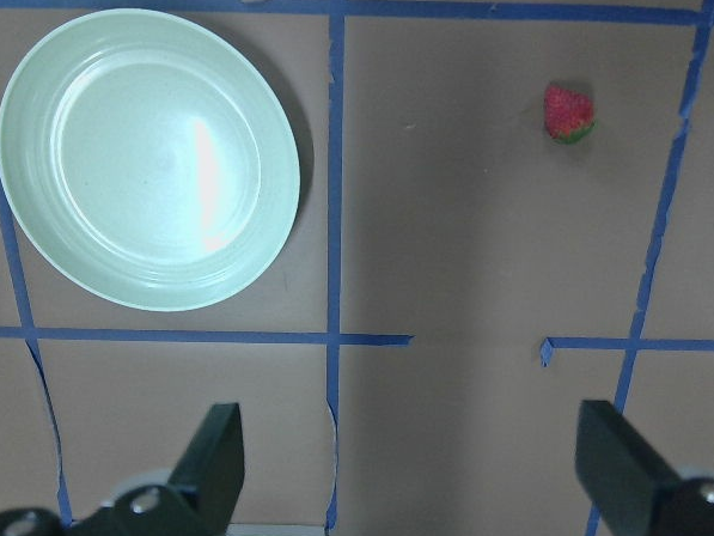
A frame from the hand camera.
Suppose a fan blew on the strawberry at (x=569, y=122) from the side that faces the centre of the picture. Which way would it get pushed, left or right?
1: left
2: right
2

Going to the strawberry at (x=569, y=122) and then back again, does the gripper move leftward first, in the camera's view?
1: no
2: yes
1

